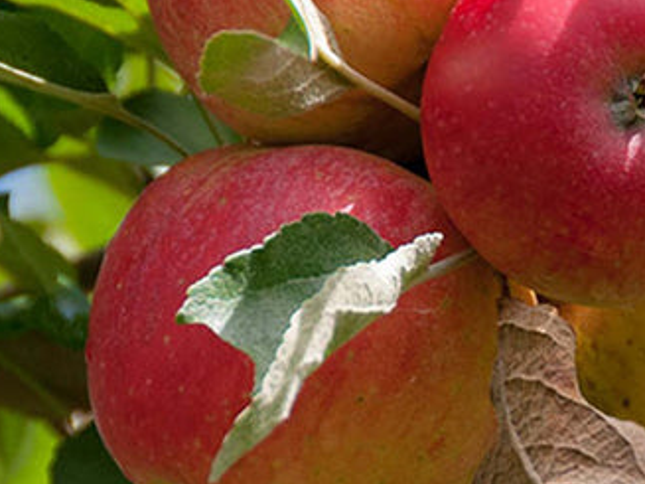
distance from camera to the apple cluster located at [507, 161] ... 403 mm
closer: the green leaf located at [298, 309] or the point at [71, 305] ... the green leaf located at [298, 309]
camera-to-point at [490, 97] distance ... 404 mm
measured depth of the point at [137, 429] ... 434 mm
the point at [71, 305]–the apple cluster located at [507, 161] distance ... 165 mm
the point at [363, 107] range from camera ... 451 mm
